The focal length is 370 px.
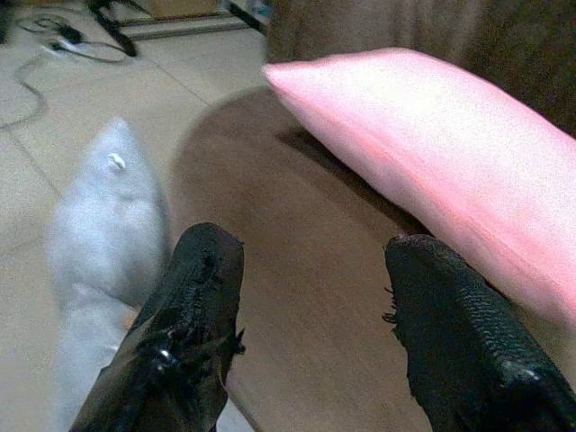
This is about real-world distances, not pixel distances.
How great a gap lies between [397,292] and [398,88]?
0.37 meters

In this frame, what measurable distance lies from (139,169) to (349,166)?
0.907 feet

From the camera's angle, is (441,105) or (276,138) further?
(276,138)

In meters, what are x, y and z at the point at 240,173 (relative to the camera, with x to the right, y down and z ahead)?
(-0.060, -0.050, 0.449)

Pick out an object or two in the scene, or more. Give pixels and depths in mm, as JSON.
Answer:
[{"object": "grey pillow", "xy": [107, 225], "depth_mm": 397}, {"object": "pink pillow", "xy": [431, 153], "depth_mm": 355}]

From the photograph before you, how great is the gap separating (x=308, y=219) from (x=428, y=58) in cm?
29.2

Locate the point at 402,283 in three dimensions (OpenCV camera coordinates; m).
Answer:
(0.029, 0.018, 0.095)

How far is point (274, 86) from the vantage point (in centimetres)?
42.9

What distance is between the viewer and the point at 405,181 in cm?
36.5

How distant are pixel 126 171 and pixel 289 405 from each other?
338 mm

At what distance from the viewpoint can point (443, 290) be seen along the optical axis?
72mm

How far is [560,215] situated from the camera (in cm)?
30.9

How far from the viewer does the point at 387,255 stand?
10.7cm

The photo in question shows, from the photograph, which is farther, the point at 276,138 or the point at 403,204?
the point at 276,138

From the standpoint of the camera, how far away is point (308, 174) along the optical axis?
0.45m

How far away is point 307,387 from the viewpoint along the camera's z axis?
0.30 m

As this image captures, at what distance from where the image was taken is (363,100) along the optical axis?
1.305ft

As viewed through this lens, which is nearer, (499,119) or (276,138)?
(499,119)
